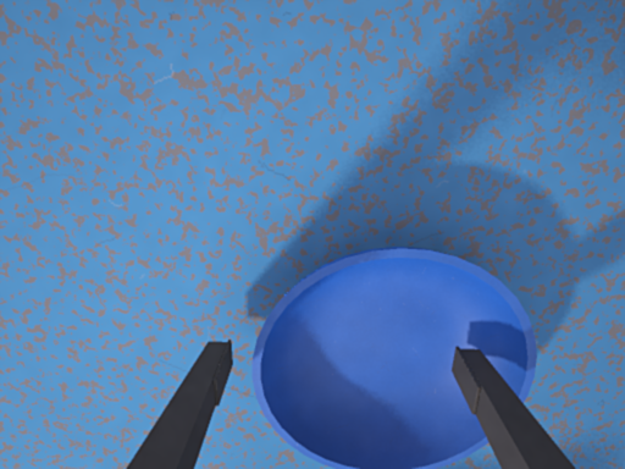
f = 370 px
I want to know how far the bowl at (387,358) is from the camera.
15.2 cm
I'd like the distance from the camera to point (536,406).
16.5 cm
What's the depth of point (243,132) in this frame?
12.4 cm
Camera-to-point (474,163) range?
12.7 cm
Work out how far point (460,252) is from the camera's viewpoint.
13.9 cm
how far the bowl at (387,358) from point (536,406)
7.5 cm
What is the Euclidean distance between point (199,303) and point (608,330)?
16.7 cm
